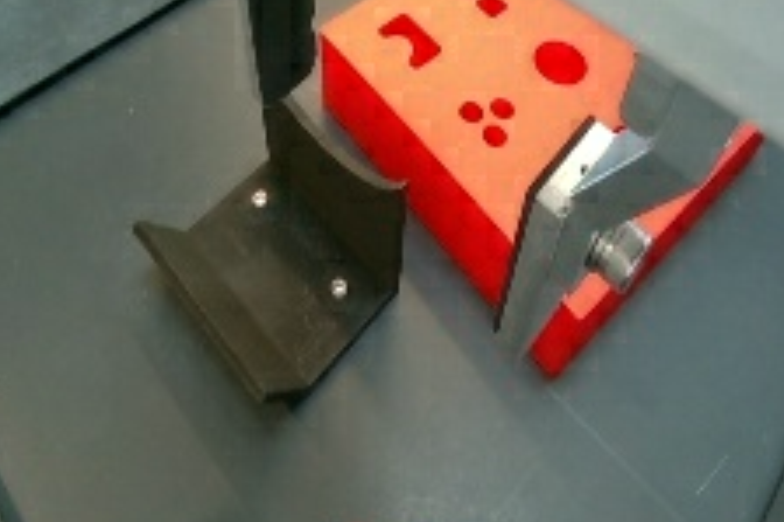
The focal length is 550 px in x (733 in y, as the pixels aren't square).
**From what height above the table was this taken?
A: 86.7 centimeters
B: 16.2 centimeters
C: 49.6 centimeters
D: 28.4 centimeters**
D

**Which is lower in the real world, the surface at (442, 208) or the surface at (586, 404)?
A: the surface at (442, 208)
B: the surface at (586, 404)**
B

